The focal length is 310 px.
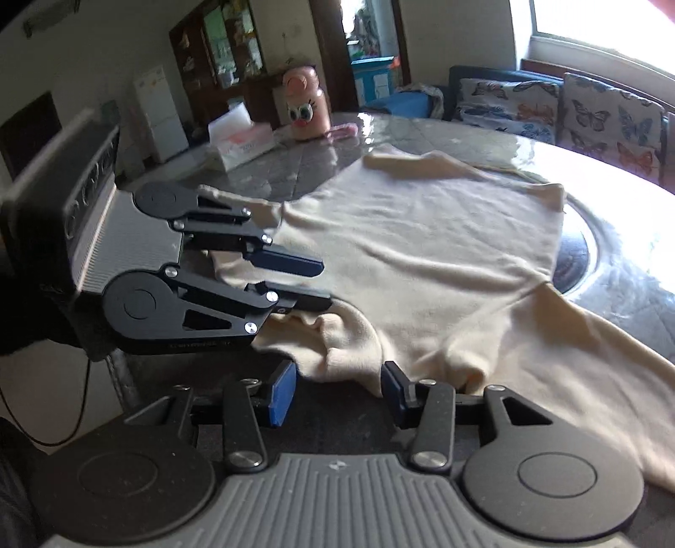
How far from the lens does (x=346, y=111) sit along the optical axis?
8.391ft

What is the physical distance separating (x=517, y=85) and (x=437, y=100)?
0.478 metres

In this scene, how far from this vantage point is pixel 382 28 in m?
3.031

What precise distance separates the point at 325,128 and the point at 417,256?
0.441 metres

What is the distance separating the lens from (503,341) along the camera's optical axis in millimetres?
182

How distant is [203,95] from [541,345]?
4.870 metres

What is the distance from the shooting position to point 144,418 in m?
0.064

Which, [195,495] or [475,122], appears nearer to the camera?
[195,495]

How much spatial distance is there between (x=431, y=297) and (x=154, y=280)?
0.184 meters

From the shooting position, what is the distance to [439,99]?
145.5cm

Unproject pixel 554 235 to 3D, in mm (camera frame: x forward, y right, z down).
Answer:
(252, 213, -55)

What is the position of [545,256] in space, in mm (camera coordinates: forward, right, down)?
(235, 186, -32)

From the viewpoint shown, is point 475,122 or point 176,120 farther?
point 176,120

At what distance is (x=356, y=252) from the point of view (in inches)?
10.91

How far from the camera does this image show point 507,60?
1.298m

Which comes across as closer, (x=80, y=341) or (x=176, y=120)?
(x=80, y=341)

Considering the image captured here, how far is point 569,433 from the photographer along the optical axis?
5.5 cm
